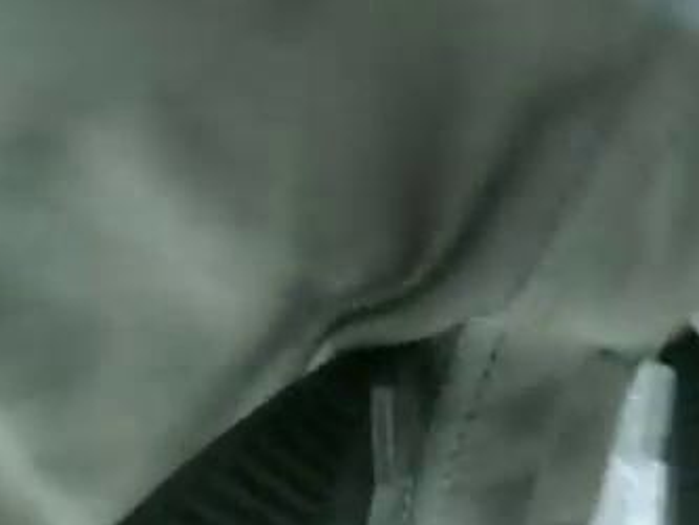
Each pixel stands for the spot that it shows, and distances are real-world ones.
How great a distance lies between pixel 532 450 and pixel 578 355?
0.049 feet

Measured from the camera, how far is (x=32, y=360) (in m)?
0.11

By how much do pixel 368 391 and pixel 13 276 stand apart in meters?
0.04

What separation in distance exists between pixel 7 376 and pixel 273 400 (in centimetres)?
2.8

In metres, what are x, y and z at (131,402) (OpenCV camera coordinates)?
(-0.024, 0.015, 0.111)

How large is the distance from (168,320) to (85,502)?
0.093 ft

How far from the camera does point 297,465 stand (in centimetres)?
10.4

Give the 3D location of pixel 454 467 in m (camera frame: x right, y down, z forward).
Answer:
(0.013, 0.025, 0.121)

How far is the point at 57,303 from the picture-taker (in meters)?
0.10

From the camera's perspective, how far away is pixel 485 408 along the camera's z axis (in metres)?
0.12

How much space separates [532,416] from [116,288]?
51 millimetres

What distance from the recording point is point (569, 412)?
0.12m

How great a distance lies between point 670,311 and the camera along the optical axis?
0.10m

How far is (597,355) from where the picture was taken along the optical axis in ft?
0.37

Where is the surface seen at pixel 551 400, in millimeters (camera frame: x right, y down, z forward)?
(25, 17, 116)

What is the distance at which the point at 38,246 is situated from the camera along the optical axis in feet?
0.32

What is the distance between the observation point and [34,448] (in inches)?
4.48
